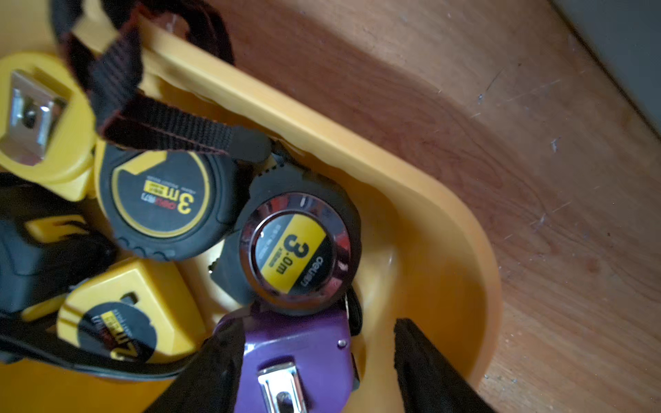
Report the depth value at pixel (x=573, y=279). Use a full sentence.
The camera sees pixel (x=573, y=279) at a depth of 0.147 m.

Which one is deeper in the image, pixel (x=518, y=317) or pixel (x=374, y=17)? Use a full sentence.
Between pixel (x=374, y=17) and pixel (x=518, y=317), the more distant from the lens is pixel (x=518, y=317).

Work out how far pixel (x=511, y=236) is from the camera's viewpoint. Use a full sentence.
From where the picture was taken, pixel (x=511, y=236) is about 0.142 m away.

Depth to pixel (x=437, y=62), please. Use a full sentence.
The estimated depth of pixel (x=437, y=62) from the camera is 0.127 m.

the depth at pixel (x=141, y=301)? Use a full sentence.
The camera is separated from pixel (x=141, y=301) by 0.110 m.

Need depth of pixel (x=367, y=363) from the camera. Use a full sentence.
The depth of pixel (x=367, y=363) is 0.138 m.

